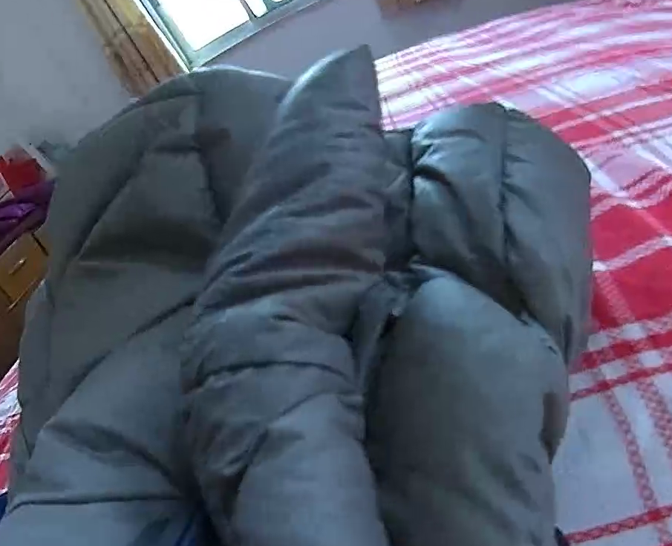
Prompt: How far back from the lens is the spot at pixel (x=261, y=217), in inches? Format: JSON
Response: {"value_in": 4.3}

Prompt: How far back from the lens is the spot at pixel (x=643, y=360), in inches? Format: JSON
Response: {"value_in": 4.6}

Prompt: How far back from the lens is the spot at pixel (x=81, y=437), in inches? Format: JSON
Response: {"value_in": 4.0}

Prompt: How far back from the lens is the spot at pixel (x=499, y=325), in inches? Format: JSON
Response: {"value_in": 3.8}

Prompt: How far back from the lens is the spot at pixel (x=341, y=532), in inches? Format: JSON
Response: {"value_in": 2.7}

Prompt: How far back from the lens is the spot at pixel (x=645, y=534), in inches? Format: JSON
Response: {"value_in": 3.0}

